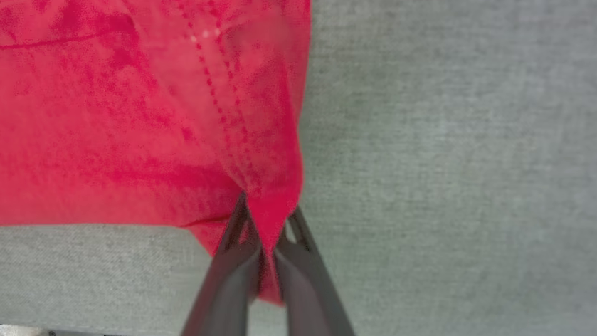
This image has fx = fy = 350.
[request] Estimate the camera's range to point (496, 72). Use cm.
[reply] Around 10.6 cm.
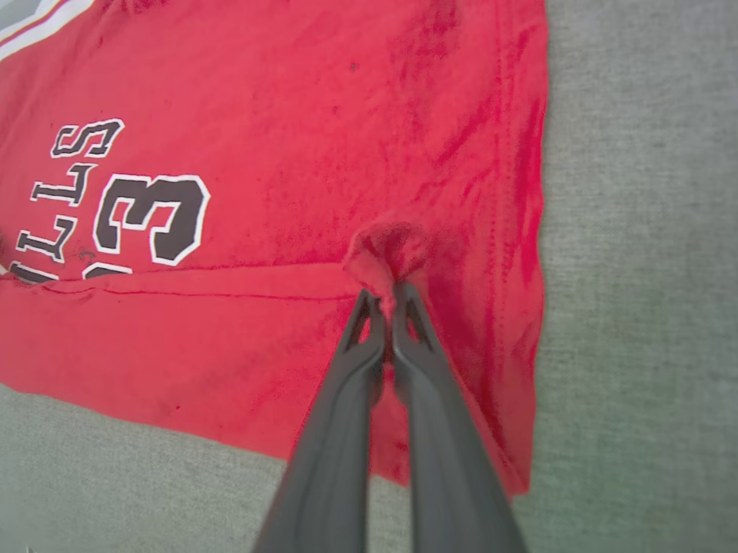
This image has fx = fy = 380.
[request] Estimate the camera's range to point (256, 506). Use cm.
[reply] Around 15.1 cm.
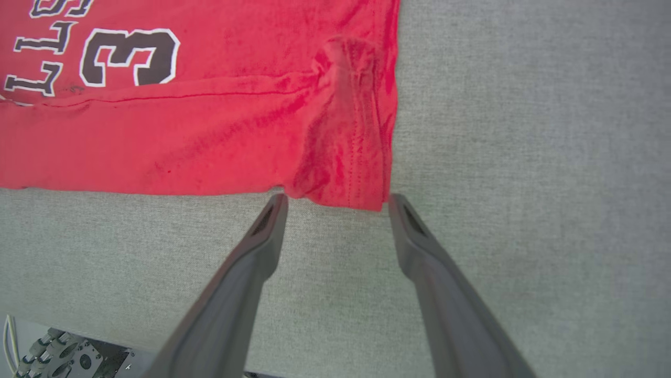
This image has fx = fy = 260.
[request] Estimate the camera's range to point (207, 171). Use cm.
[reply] Around 16.2 cm.
